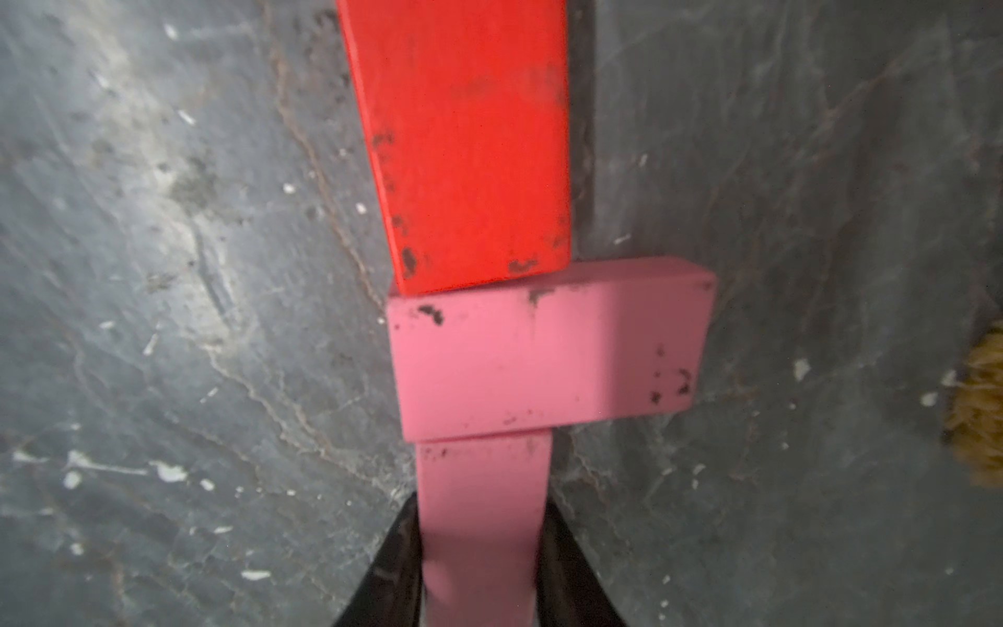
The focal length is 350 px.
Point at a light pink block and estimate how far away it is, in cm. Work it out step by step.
Position in the image: (483, 478)
Edges: (421, 534), (540, 528)
Size in the image = √((540 - 421)² + (534 - 528)²) = 119 px
True size ≈ 2.6 cm
Distance = focal length · true size / size in the image = 350 · 2.6 / 119 = 7.6 cm
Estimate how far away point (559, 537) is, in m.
0.08
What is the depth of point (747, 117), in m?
0.07
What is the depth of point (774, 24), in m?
0.07
